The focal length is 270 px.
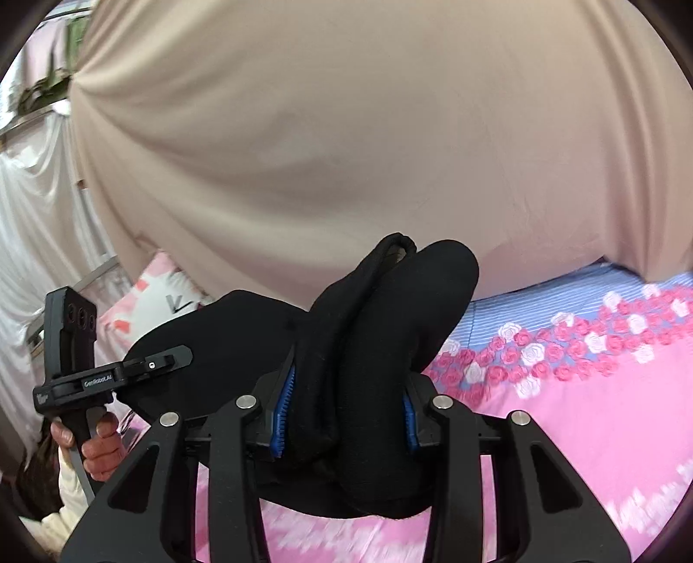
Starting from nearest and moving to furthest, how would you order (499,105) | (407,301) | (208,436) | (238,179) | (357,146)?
(208,436)
(407,301)
(499,105)
(357,146)
(238,179)

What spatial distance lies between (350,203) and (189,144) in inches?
11.11

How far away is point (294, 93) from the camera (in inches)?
9.59

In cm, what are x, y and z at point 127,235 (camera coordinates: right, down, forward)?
(-75.1, -15.9, 68.5)

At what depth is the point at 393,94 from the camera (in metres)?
0.219

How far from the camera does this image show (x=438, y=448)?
6.2 centimetres

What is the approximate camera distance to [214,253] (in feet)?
1.770

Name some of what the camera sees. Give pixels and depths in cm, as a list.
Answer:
- beige curtain [347, 130]: 25.6 cm
- pants [390, 321]: 9.4 cm

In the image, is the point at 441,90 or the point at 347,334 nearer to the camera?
the point at 347,334

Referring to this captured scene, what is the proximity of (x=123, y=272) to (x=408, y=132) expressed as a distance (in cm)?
99.0

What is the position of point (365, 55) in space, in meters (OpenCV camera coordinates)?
(0.021, -0.233, 0.200)

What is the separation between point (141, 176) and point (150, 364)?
483 mm

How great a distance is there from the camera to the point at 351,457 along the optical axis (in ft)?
0.227

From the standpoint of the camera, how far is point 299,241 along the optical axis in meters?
0.375

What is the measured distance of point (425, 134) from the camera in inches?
9.26

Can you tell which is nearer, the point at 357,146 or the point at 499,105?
the point at 499,105

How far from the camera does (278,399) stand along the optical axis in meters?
0.080

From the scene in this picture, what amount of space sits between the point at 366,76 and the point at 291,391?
283 mm
